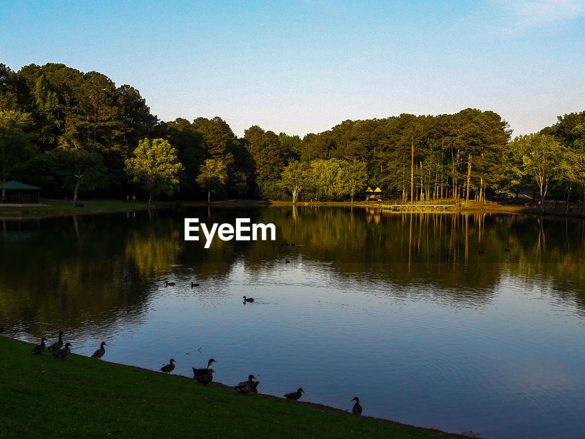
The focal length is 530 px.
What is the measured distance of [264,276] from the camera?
37.9m

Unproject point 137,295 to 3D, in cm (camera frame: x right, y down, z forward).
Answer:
(-896, 439, 3019)

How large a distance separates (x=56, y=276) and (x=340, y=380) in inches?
930

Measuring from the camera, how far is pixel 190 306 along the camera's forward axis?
28332 mm

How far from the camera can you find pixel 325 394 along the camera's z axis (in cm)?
1696

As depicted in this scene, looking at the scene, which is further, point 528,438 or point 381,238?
point 381,238

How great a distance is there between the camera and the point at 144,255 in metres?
45.3

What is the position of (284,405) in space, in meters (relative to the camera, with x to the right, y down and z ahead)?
(-0.22, 5.11, 14.38)

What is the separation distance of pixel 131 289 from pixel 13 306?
7017 mm

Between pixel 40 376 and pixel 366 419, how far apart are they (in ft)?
28.3

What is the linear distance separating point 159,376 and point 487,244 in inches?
1909

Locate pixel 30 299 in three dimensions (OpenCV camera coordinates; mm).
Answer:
(-13852, 4253, 27520)

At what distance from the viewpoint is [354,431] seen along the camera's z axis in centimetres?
1248

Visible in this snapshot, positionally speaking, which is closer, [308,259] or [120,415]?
[120,415]

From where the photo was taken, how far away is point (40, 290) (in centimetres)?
2977

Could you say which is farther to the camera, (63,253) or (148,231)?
(148,231)

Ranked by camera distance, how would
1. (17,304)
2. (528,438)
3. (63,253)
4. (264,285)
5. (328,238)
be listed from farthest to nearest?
(328,238) → (63,253) → (264,285) → (17,304) → (528,438)

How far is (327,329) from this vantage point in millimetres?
24640

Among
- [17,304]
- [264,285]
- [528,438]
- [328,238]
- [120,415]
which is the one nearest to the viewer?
[120,415]

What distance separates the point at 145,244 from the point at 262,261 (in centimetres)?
1439

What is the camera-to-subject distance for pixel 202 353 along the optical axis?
814 inches

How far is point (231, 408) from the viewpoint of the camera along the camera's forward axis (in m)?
13.1

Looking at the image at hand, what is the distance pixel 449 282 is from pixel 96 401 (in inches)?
1140
